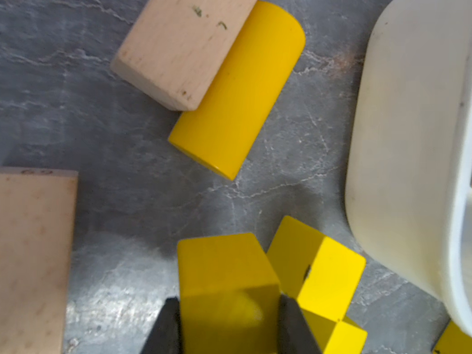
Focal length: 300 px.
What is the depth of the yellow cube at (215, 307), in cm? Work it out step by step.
Real span ≈ 2.7 cm
Endpoints: (180, 310), (278, 303)
Span in the image = √((278 − 180)² + (310 − 303)²) = 98 px
Depth = focal length × real span / span in the image = 300 × 2.7 / 98 = 8.3 cm
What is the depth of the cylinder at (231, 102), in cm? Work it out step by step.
Real span ≈ 6.1 cm
Endpoints: (199, 162), (283, 9)
Span in the image = √((283 − 199)² + (162 − 9)²) = 175 px
Depth = focal length × real span / span in the image = 300 × 6.1 / 175 = 10.5 cm
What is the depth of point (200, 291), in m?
0.082
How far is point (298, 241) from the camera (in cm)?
13.9
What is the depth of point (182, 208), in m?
0.133
